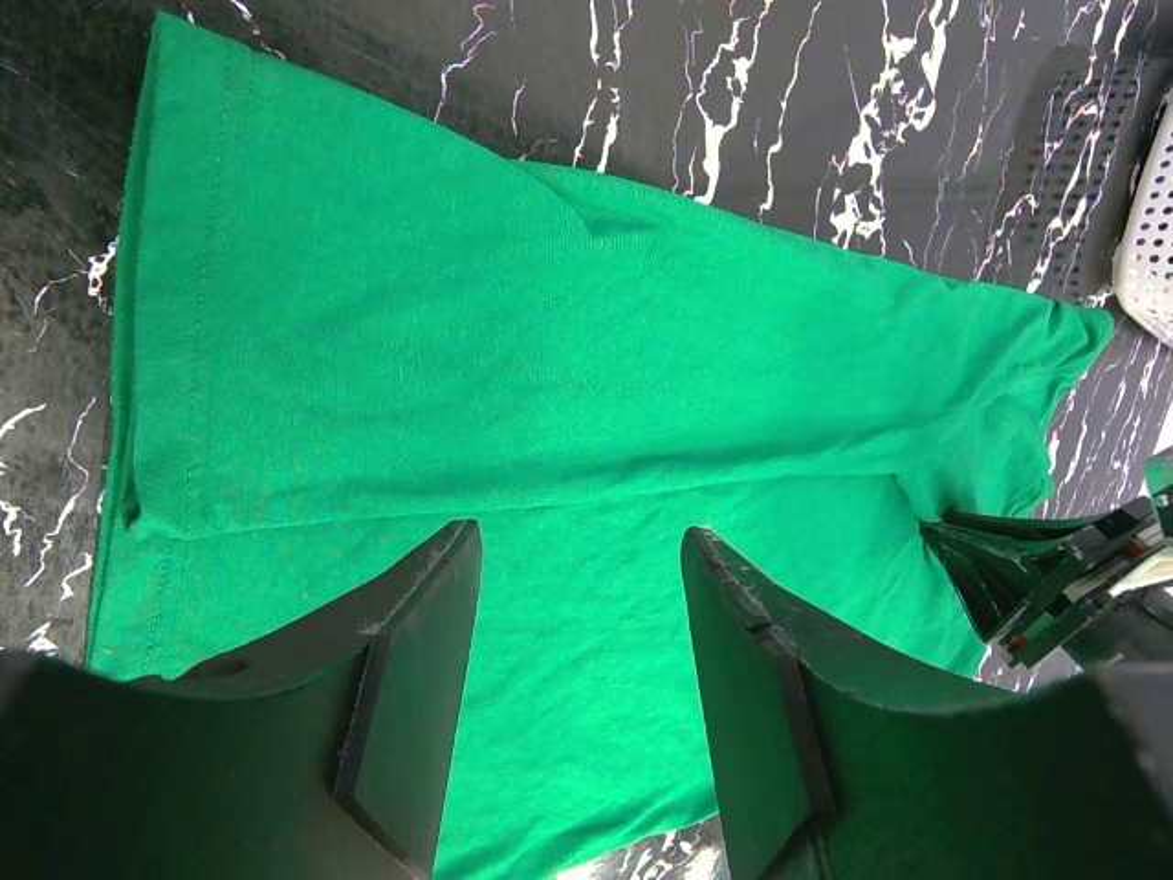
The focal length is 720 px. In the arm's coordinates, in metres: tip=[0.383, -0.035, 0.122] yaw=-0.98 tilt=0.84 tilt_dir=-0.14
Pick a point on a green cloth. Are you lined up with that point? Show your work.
Green cloth: pixel (389, 330)
Spot straight below the gripper: (385, 432)
Error right in the image: about 0.002 m
Error up in the image: about 0.032 m
Image right, in the arm's axes = (cos(yaw), sin(yaw)) = (cos(-0.98), sin(-0.98)) = (0.557, -0.830)
Image up, in the arm's axes = (-sin(yaw), cos(yaw)) = (0.830, 0.557)
Move = error right * image right + error up * image up = 0.002 * (0.557, -0.830) + 0.032 * (0.830, 0.557) = (0.028, 0.016) m
Target = tip + move = (0.383, -0.035) + (0.028, 0.016) = (0.411, -0.019) m
Distance to move = sqrt(0.028^2 + 0.016^2) = 0.032 m
Lined up (within 0.02 m)? 0.032 >= 0.02, so no
